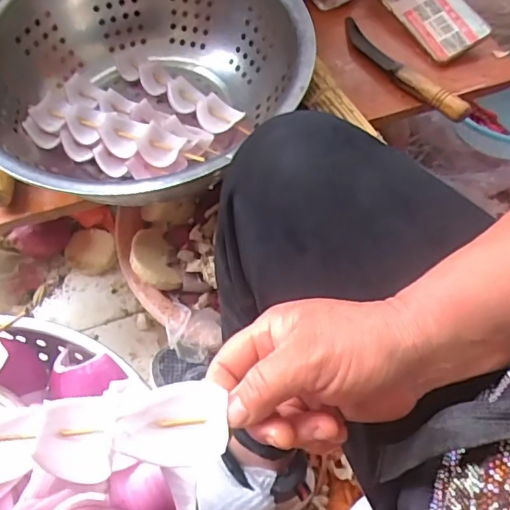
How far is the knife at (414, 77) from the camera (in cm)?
66.1
